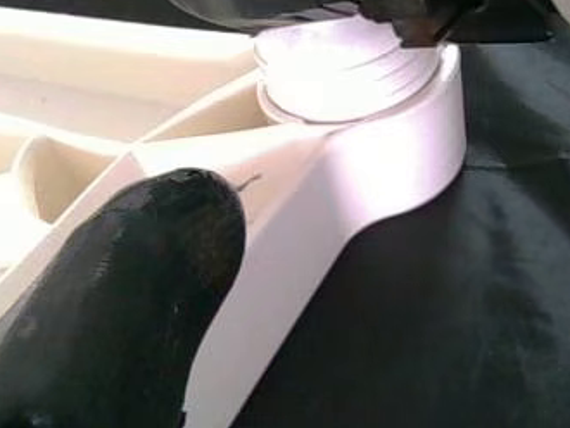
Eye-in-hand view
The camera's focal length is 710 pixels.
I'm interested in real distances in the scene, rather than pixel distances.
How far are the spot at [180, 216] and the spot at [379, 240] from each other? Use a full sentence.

The distance separating the spot at [180, 216] and the spot at [379, 240] is roughly 13.9 cm.

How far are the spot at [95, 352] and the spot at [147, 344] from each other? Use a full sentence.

The distance separating the spot at [95, 352] and the spot at [147, 344] is roughly 0.7 cm.

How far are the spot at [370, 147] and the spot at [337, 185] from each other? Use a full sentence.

The distance separating the spot at [370, 147] and the spot at [337, 185] is roughly 1.5 cm.

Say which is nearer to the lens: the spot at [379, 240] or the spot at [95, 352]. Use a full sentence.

Between the spot at [379, 240] and the spot at [95, 352], the one more in the foreground is the spot at [95, 352].

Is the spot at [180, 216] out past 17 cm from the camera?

no

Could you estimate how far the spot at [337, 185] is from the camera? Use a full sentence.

The spot at [337, 185] appears at a camera distance of 20.5 cm.

